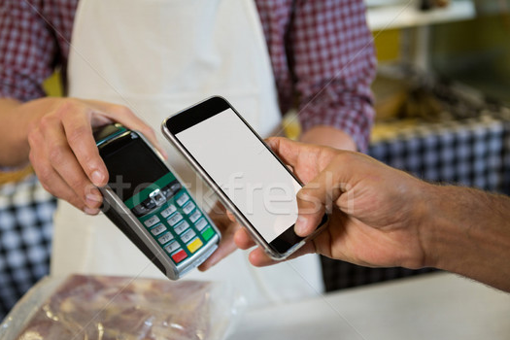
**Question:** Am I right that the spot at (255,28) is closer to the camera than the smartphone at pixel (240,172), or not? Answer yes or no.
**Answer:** No

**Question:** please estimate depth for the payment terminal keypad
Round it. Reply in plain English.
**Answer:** The payment terminal keypad sits about 58 centimeters away.

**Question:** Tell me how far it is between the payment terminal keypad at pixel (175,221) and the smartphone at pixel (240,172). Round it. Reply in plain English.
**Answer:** About 7 centimeters, straight-line.

